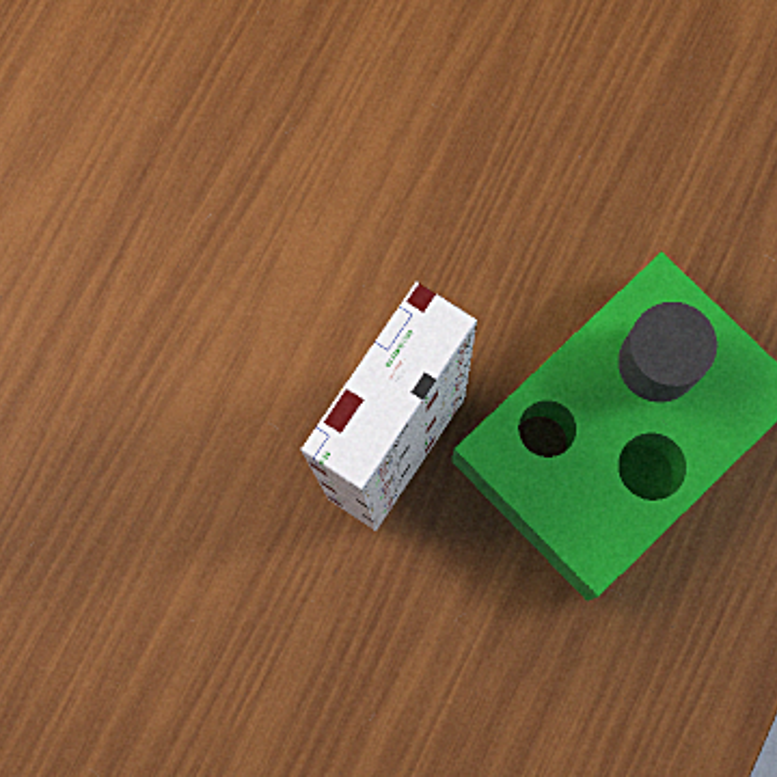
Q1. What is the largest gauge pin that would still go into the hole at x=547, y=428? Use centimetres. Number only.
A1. 3.8

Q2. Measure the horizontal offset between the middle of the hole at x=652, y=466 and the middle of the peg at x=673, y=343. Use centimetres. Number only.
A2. 7.0

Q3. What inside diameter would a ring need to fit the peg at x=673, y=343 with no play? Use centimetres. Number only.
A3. 5.4

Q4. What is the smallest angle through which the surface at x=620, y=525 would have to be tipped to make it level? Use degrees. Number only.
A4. 0

